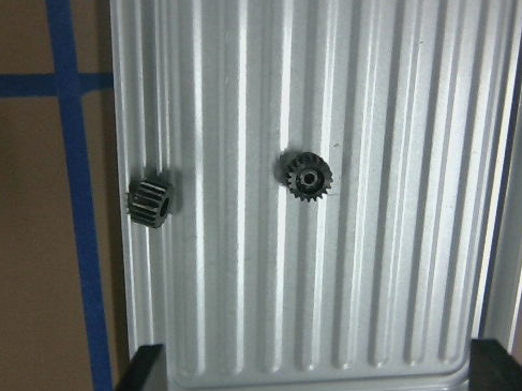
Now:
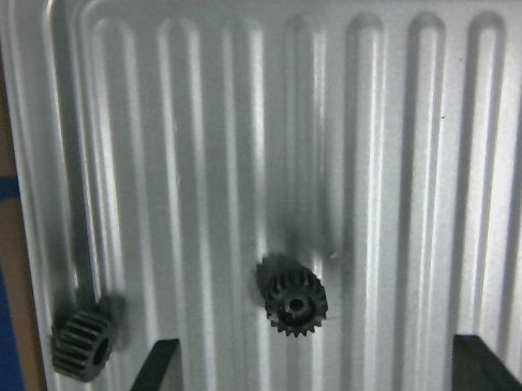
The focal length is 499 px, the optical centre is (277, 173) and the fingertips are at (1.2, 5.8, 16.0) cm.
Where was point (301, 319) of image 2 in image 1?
[312, 189]
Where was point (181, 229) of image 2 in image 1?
[226, 120]
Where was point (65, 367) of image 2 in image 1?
[140, 219]
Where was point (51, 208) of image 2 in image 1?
[133, 97]
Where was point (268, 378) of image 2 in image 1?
[283, 240]
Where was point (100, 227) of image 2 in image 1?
[165, 116]
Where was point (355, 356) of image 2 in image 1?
[349, 225]
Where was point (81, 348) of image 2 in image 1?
[151, 206]
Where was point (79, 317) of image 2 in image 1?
[147, 184]
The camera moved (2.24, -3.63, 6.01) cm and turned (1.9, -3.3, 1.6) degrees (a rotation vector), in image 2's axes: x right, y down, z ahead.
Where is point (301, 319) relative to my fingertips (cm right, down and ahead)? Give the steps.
Match in image 1: (312, 189)
Lens distortion: small
Corrected for the turn = (312, 189) rotated by (-1.9, 3.3, -1.6) degrees = (342, 204)
Parallax in y = 204 − 319 = -115 px
Pixels from centre = 204 − 173 = 31 px
Depth = (focal length × move down − pixels from centre × move ahead) ÷ parallax = (499 × (-3.63) − 31 × 6.01) ÷ (-115) = (-1811.37 − 186.31) ÷ (-115) = -1997.68 ÷ (-115) = 17.4 cm
Right of the camera = (x − centre x) × depth ÷ focal length = (301 − 277) × 17.4 ÷ 499 = 0.8 cm
Down from the camera = (y − centre y) × depth ÷ focal length = (319 − 173) × 17.4 ÷ 499 = 5.1 cm
From the fingertips = (right, down, depth) − fingertips = (0.8, 5.1, 17.4) − (1.2, 5.8, 16.0) = (-0.4, -0.7, 1.4) cm
Between the fingers? maybe
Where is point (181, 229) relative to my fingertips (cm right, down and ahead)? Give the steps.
Match in image 1: (226, 120)
Lens distortion: small
Corrected for the turn = (226, 120) rotated by (-1.9, 3.3, -1.6) degrees = (254, 138)
Parallax in y = 138 − 229 = -91 px
Pixels from centre = 138 − 173 = -35 px
Depth = (focal length × move down − pixels from centre × move ahead) ÷ parallax = (499 × (-3.63) − (-35) × 6.01) ÷ (-91) = (-1811.37 − (-210.35)) ÷ (-91) = -1601.02 ÷ (-91) = 17.6 cm
Right of the camera = (x − centre x) × depth ÷ focal length = (181 − 277) × 17.6 ÷ 499 = -3.4 cm
Down from the camera = (y − centre y) × depth ÷ focal length = (229 − 173) × 17.6 ÷ 499 = 2.0 cm
From the fingertips = (right, down, depth) − fingertips = (-3.4, 2.0, 17.6) − (1.2, 5.8, 16.0) = (-4.6, -3.8, 1.6) cm
Between the fingers? no
